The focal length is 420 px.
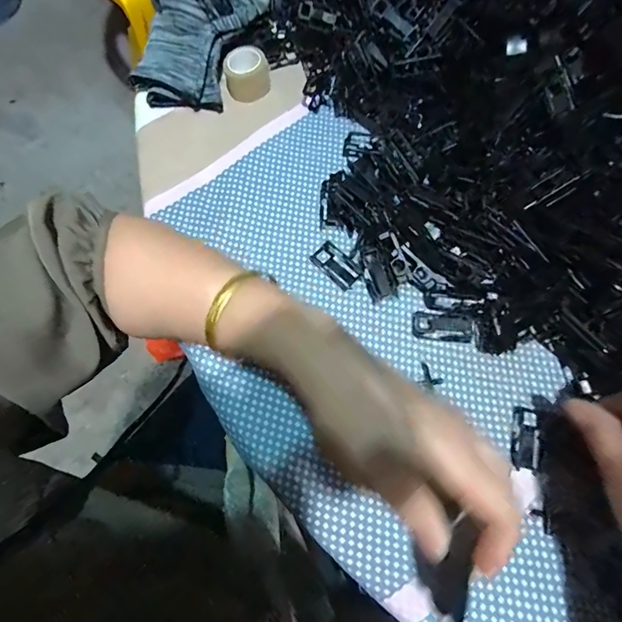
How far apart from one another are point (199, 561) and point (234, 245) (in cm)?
29.5

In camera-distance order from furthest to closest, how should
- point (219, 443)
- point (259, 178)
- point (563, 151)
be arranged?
point (219, 443)
point (259, 178)
point (563, 151)

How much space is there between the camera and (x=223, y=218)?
0.33 meters

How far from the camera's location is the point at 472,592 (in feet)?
0.78

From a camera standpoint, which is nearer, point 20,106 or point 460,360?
point 460,360

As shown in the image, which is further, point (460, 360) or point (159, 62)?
point (159, 62)

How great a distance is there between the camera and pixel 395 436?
0.607ft

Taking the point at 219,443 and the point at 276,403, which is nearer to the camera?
the point at 276,403

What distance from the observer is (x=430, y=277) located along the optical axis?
0.29 m

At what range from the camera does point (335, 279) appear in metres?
0.31

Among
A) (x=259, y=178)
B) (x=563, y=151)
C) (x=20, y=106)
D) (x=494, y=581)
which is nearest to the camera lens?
(x=494, y=581)

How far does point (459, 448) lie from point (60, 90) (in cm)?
195.2

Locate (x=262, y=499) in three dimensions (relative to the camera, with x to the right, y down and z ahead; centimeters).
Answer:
(-5.4, 20.8, 46.5)

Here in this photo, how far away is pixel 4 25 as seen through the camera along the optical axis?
168.5 centimetres

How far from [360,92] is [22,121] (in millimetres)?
1751

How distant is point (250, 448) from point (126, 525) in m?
0.09

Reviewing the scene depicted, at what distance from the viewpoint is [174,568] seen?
382 mm

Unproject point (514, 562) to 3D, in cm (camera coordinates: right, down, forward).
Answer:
(11.8, 14.6, 24.4)

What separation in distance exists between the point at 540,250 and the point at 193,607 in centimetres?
40.8

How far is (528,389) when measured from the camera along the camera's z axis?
0.927ft

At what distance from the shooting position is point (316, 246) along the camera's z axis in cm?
32.2

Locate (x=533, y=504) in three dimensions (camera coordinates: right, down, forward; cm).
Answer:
(13.6, 11.8, 25.6)

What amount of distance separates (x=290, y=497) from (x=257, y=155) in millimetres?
261
